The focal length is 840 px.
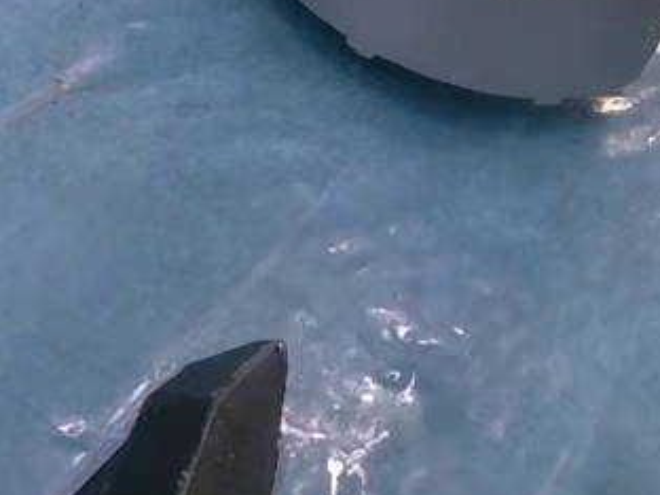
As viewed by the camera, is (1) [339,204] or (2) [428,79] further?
(2) [428,79]

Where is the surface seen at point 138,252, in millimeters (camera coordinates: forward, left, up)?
(126, 28, -1)

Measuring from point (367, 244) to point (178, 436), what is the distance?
0.067 metres

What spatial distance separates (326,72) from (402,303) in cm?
5.1

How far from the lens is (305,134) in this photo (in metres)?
0.149

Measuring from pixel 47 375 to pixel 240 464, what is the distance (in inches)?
1.41

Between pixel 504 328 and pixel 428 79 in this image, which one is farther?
pixel 428 79

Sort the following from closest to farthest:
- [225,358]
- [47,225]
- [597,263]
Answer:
1. [225,358]
2. [47,225]
3. [597,263]

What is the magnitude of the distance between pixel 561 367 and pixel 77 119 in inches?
3.45

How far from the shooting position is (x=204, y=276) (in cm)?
12.7

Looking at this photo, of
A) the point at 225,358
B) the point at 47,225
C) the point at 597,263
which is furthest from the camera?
the point at 597,263

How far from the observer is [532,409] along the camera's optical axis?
0.414 feet

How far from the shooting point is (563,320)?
13.9 cm

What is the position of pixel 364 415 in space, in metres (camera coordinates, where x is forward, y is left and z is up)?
(0.119, -0.005, -0.024)

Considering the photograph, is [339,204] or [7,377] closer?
[7,377]

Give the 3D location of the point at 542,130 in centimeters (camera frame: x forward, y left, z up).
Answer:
(16.7, -4.3, 2.4)

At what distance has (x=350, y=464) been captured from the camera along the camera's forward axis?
0.375 feet

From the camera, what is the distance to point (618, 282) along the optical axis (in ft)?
0.483

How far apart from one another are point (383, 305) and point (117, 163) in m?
0.047

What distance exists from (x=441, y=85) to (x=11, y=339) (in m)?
0.094

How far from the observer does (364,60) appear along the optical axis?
0.539ft

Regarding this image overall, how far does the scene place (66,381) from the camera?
0.368ft

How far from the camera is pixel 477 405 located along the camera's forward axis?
125mm
